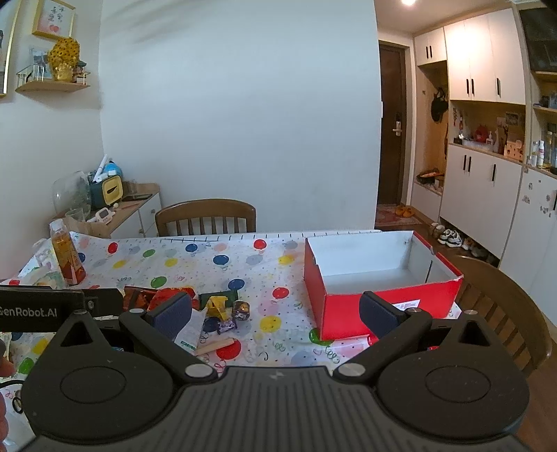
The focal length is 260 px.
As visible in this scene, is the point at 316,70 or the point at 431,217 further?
the point at 431,217

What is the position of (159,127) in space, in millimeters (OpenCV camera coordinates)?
(-622, -569, 1223)

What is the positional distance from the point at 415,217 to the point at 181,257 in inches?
110.93

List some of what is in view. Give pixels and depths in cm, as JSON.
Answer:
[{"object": "red box", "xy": [342, 316], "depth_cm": 39.3}]

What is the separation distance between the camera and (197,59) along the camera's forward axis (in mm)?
1095

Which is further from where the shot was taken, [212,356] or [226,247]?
[226,247]

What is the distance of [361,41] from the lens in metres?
1.076

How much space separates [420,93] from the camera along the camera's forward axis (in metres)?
2.368

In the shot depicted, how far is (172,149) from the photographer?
50.40 inches

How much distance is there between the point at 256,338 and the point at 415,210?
2.974 metres

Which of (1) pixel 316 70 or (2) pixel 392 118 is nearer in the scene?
(1) pixel 316 70

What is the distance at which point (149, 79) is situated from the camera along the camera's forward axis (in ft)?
3.629

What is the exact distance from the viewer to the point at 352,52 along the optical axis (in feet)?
3.636

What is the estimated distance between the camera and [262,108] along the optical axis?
4.034 feet

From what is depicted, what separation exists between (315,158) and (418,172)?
82.93 inches

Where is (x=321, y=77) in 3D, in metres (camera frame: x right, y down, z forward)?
(0.240, -0.809, 1.170)

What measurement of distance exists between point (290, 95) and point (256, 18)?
48.7cm

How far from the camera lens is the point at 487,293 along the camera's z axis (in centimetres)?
50.9
